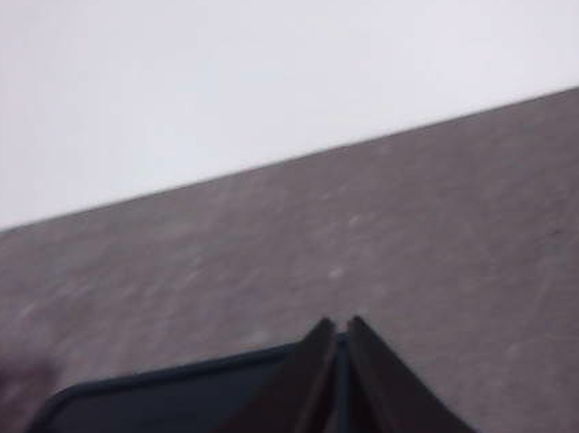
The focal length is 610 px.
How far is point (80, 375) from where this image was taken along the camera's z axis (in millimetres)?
533

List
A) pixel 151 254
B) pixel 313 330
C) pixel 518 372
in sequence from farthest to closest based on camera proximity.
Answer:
pixel 151 254 > pixel 518 372 > pixel 313 330

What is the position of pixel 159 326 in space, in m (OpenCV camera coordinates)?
(-0.114, 0.097, 0.559)

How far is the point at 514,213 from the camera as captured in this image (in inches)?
21.26

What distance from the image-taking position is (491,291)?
0.461 metres

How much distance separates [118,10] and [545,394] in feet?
2.044

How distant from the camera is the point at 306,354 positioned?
103 mm

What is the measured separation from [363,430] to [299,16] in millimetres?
679

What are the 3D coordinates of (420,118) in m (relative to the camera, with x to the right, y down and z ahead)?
(0.168, -0.126, 0.771)

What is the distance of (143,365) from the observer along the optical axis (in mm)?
516

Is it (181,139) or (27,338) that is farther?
(181,139)

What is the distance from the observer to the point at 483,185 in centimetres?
59.9

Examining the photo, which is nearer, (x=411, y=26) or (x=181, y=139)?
(x=411, y=26)

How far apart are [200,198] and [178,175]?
0.253ft

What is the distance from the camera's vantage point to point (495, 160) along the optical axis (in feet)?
2.085

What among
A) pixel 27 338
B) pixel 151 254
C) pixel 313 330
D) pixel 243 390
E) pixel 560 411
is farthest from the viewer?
pixel 151 254

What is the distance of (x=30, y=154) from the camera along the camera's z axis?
849 millimetres

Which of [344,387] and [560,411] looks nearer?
[560,411]

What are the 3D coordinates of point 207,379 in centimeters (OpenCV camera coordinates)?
(-6.1, 12.1, 47.0)

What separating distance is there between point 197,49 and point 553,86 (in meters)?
0.441

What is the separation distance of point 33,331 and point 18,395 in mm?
97

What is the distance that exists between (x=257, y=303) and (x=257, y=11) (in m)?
0.365

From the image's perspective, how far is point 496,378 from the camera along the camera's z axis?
39.0 cm
